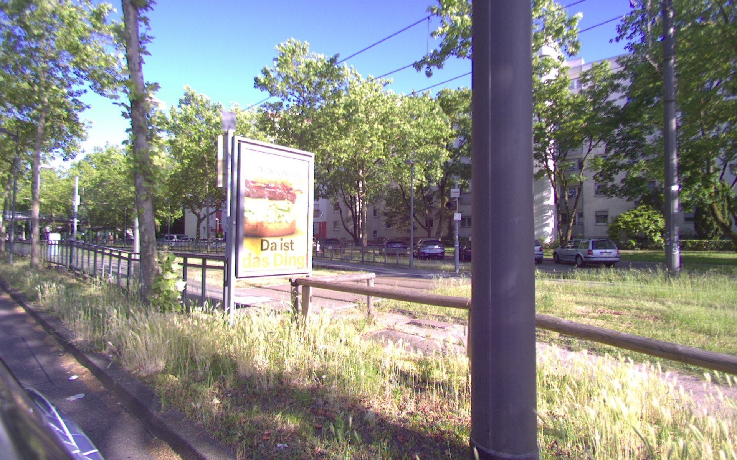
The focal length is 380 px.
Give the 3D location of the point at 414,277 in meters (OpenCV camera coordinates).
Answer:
(1.86, 1.70, 13.80)

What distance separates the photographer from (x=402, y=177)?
111 feet

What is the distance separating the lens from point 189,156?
94.8 ft

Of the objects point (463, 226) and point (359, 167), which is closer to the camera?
point (359, 167)

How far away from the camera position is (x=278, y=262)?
582cm

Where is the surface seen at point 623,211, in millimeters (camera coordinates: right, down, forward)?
(25026, -1637, 36729)

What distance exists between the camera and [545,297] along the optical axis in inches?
312

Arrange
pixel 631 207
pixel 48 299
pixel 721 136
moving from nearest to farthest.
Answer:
pixel 48 299 → pixel 721 136 → pixel 631 207

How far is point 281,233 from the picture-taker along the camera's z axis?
5856 millimetres

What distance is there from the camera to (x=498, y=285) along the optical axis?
10.9 metres

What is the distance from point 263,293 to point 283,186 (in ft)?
14.5

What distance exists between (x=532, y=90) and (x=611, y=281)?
12.2 m

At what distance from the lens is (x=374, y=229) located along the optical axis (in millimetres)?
53258

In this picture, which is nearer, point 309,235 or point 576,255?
point 309,235

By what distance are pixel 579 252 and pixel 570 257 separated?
0.88 meters

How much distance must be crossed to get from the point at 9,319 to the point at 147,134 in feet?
15.2

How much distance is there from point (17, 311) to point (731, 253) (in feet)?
112

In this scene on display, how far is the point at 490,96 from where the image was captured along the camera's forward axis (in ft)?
6.47

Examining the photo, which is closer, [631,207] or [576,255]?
[576,255]

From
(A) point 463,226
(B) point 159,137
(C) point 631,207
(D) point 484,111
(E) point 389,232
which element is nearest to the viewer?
(D) point 484,111

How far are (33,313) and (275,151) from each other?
5392 mm

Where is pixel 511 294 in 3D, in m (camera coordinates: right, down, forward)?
(3.23, 1.40, 8.28)

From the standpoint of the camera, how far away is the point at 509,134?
1.92 metres
